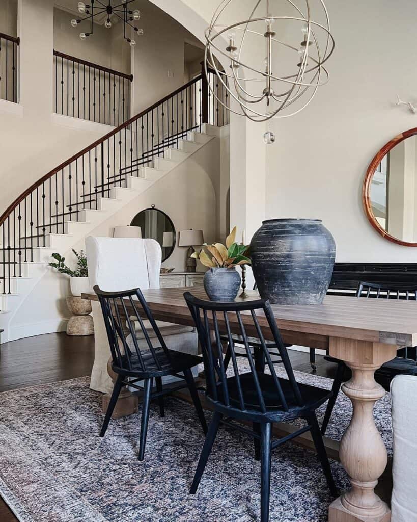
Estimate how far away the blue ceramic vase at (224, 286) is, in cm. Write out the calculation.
Endpoints: (203, 284), (240, 284)
Actual size ≈ 18.9 cm
Apparent size = 240 - 203 = 37 px
Focal length ≈ 430 px
Depth = focal length · actual size / apparent size = 430 · 18.9 / 37 = 219.6 cm
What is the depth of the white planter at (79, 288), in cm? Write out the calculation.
Endpoints: (69, 286), (89, 286)
Actual size ≈ 26.5 cm
Apparent size = 89 - 69 = 20 px
Depth = focal length · actual size / apparent size = 430 · 26.5 / 20 = 569.8 cm
